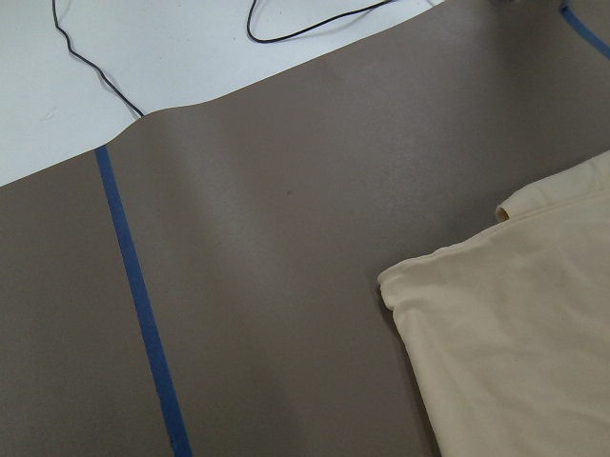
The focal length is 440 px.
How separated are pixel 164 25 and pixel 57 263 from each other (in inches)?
16.35

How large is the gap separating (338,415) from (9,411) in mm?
200

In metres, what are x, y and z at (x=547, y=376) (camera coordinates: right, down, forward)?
(0.133, 0.080, 0.243)

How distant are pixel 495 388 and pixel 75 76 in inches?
23.23

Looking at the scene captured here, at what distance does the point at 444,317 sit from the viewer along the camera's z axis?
26.5cm

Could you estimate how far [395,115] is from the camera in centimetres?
34.4

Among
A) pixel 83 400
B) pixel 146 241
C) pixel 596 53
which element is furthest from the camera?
pixel 596 53

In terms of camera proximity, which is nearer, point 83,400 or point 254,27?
point 83,400

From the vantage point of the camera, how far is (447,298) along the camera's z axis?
0.886 ft

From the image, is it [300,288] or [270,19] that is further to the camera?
[270,19]

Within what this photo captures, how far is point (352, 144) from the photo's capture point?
335 millimetres

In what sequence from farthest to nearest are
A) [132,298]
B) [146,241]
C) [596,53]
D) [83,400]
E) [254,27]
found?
[254,27], [596,53], [146,241], [132,298], [83,400]

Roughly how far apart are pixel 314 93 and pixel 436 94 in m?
0.097

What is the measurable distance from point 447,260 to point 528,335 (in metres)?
0.062

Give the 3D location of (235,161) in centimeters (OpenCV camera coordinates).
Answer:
(-5.3, -5.4, 34.0)

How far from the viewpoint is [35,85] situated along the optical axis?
57.1cm

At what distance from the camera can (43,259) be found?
31.8cm

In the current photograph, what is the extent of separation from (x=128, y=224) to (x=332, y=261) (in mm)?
152

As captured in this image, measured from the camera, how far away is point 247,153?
13.47 inches

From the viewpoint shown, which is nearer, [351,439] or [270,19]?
[351,439]

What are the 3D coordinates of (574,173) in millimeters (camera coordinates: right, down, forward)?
(183, -39, 301)

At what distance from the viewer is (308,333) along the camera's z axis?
0.886 feet

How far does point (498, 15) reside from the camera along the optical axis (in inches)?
15.08
